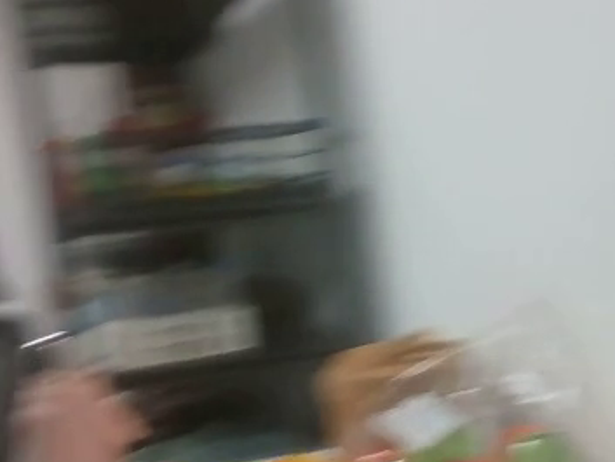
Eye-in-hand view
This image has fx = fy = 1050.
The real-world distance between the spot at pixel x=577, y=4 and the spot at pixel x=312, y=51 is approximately 0.76 m.
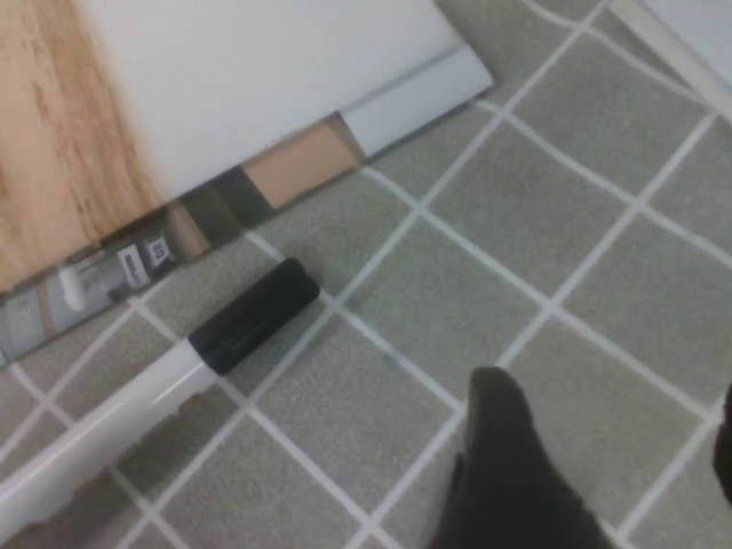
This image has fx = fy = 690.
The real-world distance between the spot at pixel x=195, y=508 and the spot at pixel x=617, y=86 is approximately 0.18 m.
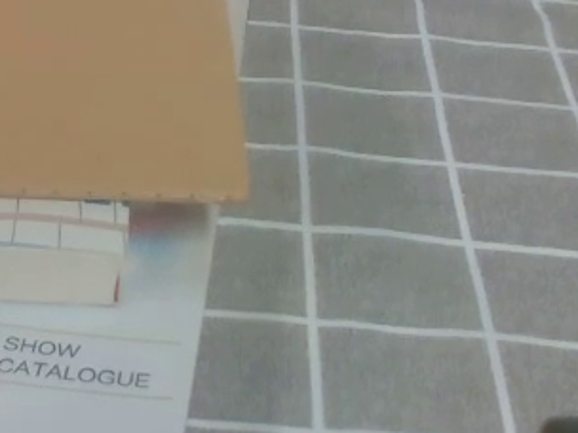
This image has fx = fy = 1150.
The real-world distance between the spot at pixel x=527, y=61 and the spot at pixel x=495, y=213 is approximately 0.09 m.
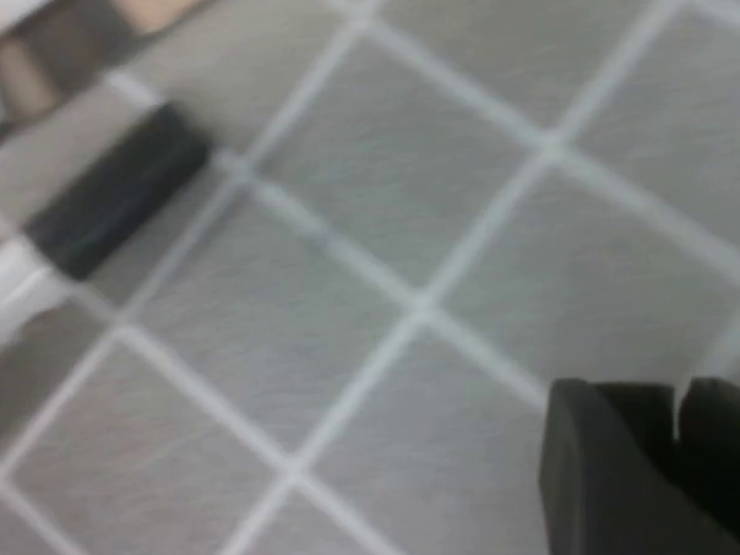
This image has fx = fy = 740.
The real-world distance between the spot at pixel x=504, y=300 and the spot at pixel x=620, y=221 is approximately 0.03 m.
